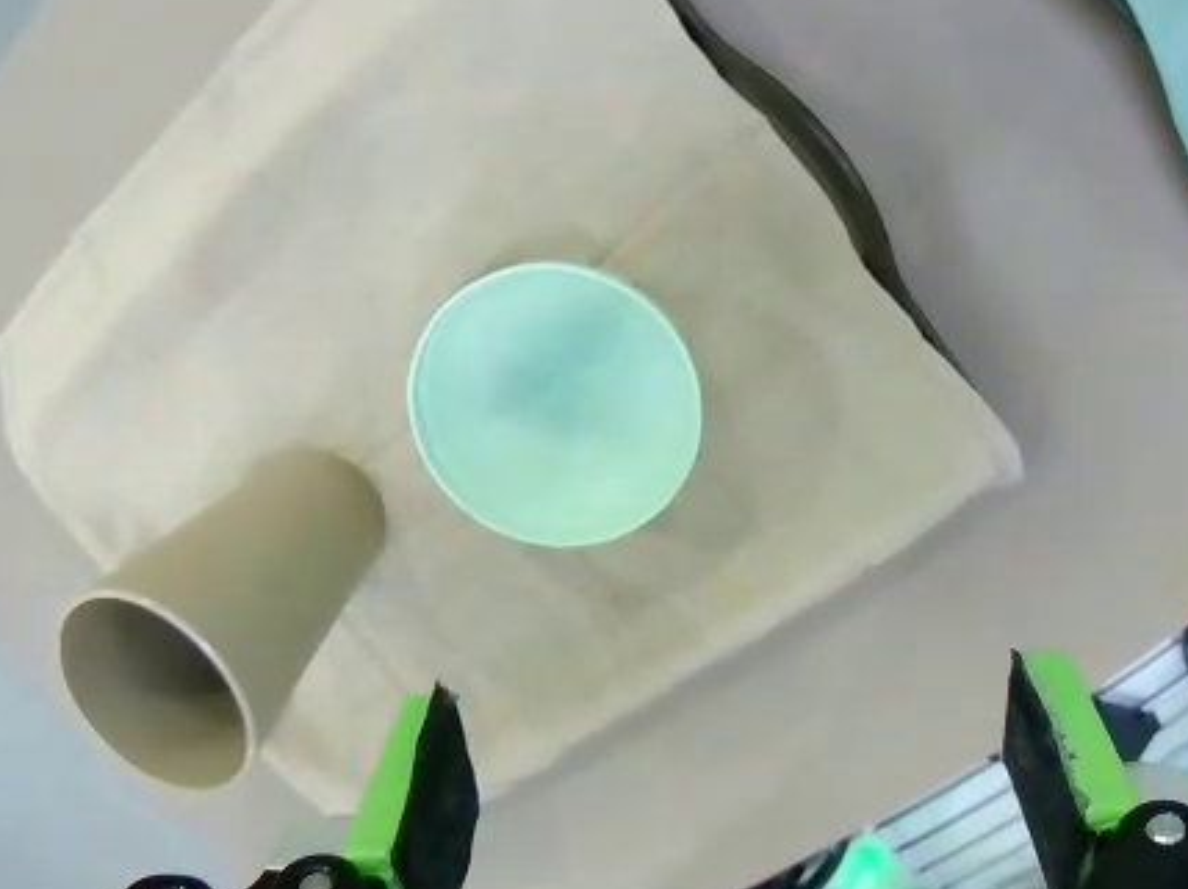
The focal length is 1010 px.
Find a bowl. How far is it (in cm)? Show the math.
Position in the image: (552, 400)
Edge pixels: (408, 404), (702, 404)
Size in pixels = 702 - 408 = 294 px
True size ~ 11.5 cm
Depth = focal length * true size / size in pixels = 1010 * 11.5 / 294 = 39.5 cm
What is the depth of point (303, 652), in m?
0.356
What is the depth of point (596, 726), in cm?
47.0
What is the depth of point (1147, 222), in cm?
39.3
